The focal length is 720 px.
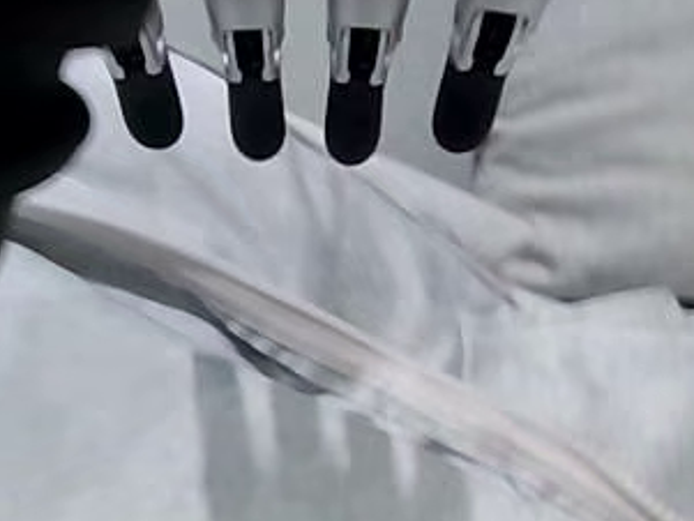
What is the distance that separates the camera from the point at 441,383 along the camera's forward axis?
24.1cm

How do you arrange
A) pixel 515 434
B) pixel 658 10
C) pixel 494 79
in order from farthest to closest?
pixel 658 10
pixel 515 434
pixel 494 79

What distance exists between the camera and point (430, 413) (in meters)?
0.235

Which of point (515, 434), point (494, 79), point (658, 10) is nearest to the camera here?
point (494, 79)

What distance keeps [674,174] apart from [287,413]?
11.47 inches

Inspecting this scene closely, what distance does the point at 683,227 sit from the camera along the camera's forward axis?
0.423 meters

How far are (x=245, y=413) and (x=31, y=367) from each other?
0.223 feet

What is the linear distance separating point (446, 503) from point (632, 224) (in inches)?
10.42

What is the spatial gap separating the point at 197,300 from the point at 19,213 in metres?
0.066

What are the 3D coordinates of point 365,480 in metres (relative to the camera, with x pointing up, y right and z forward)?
(-0.065, 0.005, 0.216)

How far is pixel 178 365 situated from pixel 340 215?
0.249 ft

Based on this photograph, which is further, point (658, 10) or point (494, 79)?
point (658, 10)

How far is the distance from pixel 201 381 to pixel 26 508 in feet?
0.210

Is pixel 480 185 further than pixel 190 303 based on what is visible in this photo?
Yes

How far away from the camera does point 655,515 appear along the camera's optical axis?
22.6cm

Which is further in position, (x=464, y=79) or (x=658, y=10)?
(x=658, y=10)

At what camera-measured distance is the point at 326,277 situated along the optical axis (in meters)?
0.247

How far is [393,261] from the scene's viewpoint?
26.1 cm

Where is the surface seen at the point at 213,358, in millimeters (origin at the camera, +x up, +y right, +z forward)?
(-33, -45, 239)

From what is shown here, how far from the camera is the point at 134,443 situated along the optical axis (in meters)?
0.211

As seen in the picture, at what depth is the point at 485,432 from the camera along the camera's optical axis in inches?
9.19

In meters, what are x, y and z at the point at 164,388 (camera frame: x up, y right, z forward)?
(-0.041, -0.058, 0.227)

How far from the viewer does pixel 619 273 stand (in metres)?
0.433
